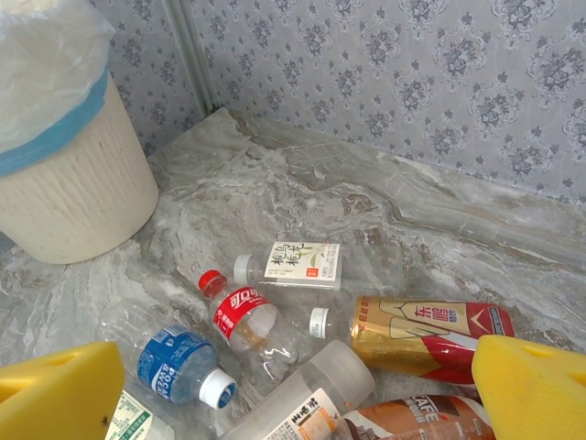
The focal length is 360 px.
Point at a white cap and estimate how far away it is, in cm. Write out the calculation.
Location: (218, 387)
Edges: (204, 380), (231, 398)
Apparent size = sqrt((231 - 204)^2 + (398 - 380)^2) = 32 px
Real size: about 3.1 cm
Distance from the camera = focal length * real size / apparent size = 360 * 3.1 / 32 = 34.9 cm
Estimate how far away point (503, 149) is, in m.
0.513
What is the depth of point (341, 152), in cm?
63.0
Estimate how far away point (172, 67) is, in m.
0.759
